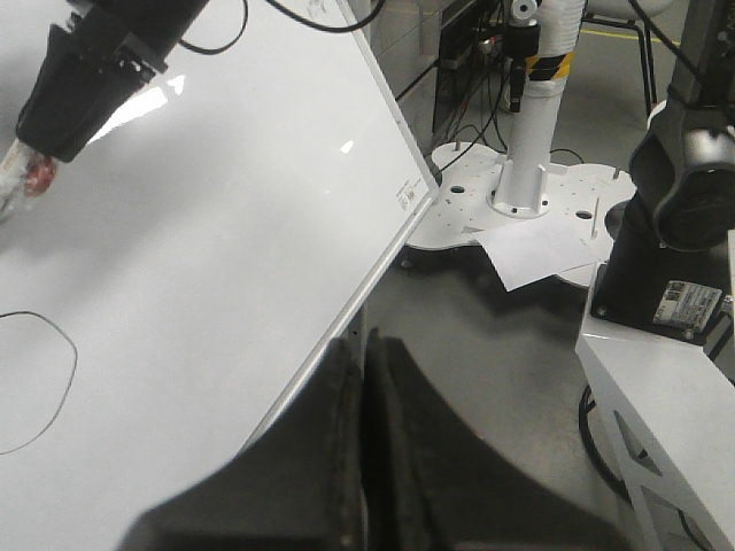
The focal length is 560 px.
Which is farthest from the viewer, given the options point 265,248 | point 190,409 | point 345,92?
point 345,92

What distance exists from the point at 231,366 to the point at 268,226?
0.465 ft

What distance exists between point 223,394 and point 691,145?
420 mm

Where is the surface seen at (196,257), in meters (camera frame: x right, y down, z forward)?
(-0.149, 0.007, 0.490)

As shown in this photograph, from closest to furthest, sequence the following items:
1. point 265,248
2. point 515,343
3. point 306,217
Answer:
point 265,248 < point 306,217 < point 515,343

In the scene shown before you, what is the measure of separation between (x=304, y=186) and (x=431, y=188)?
0.937 feet

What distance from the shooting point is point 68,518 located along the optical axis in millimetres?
380

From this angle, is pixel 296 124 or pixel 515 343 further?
pixel 515 343

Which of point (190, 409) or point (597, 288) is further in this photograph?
point (597, 288)

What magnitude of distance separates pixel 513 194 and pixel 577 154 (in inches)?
32.42

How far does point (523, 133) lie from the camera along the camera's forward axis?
5.890ft

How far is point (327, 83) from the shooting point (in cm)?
67.0

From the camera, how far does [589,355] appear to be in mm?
510

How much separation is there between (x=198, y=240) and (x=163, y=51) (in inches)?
7.69

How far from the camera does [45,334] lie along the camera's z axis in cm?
38.4

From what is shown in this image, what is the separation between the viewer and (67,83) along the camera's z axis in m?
0.323

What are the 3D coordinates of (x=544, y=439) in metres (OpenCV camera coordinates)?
(0.424, 0.454, 1.362)

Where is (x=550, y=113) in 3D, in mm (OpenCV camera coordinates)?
(561, -422, 1742)

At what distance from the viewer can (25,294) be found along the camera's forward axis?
378 millimetres

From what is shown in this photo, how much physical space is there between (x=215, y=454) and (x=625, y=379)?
1.167ft

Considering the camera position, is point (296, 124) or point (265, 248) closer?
point (265, 248)

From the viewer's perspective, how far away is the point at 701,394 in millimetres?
473

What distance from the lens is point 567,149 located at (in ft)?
8.598
